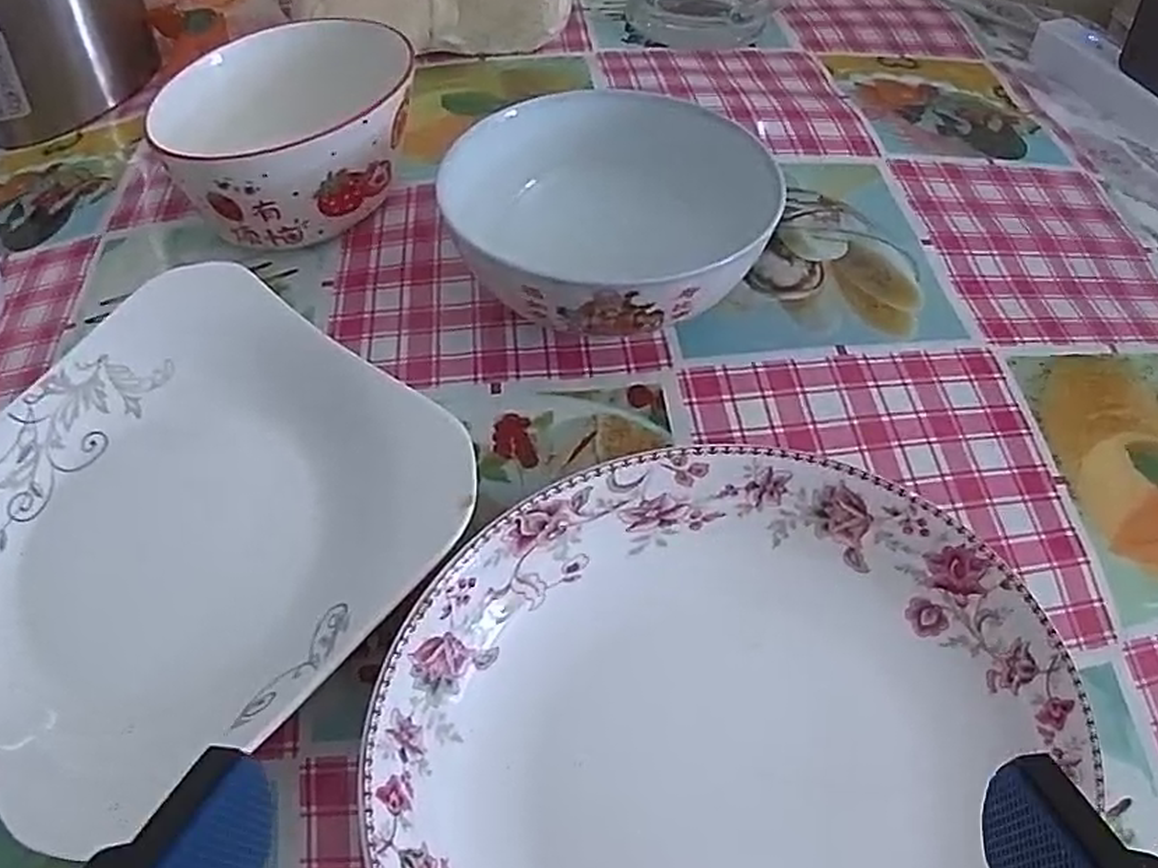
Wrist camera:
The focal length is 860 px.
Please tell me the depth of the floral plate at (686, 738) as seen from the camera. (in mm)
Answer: Roughly 218 millimeters.
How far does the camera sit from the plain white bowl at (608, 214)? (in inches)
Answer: Estimated at 11.8 inches.
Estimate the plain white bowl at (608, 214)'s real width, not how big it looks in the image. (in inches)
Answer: About 4.4 inches across.
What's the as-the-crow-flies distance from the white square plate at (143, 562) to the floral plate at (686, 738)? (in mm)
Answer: 172 millimeters or so.
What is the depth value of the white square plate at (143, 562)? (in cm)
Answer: Close to 23.8 centimeters.
